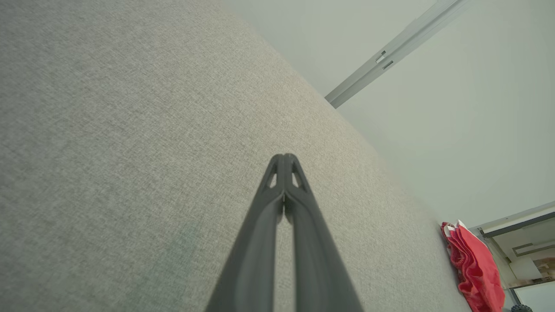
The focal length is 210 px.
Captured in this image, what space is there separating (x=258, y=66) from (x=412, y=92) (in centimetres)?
60.1

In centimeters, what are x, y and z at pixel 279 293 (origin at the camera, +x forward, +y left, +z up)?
(15.2, -0.2, -10.2)

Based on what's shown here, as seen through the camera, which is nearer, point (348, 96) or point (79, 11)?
point (79, 11)

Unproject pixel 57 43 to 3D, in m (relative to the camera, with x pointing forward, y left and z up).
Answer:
(0.130, 0.144, 0.072)

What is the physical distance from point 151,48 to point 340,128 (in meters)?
0.297

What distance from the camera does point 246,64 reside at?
0.270 metres

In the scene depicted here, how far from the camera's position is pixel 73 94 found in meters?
0.123

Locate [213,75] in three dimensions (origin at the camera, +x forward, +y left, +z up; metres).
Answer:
(0.212, 0.064, 0.078)

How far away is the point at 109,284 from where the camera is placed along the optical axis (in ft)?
0.329

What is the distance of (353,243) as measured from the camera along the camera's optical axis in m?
0.224

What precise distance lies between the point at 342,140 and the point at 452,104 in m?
0.566

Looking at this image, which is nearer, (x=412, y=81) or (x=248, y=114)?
(x=248, y=114)

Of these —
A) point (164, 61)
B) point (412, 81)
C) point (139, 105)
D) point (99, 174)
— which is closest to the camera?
point (99, 174)

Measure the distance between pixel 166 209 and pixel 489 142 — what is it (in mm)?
994

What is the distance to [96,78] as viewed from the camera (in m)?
0.136

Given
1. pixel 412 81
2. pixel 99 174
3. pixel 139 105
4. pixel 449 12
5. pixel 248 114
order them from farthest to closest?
pixel 412 81, pixel 449 12, pixel 248 114, pixel 139 105, pixel 99 174

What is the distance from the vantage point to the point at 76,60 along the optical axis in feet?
0.436

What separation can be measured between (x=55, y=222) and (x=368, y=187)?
0.327m

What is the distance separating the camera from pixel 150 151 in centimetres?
13.8

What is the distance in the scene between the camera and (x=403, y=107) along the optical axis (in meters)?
0.706

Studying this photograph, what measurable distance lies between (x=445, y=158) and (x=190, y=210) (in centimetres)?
95.4

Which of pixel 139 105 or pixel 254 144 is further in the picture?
pixel 254 144

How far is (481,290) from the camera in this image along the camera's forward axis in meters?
0.330
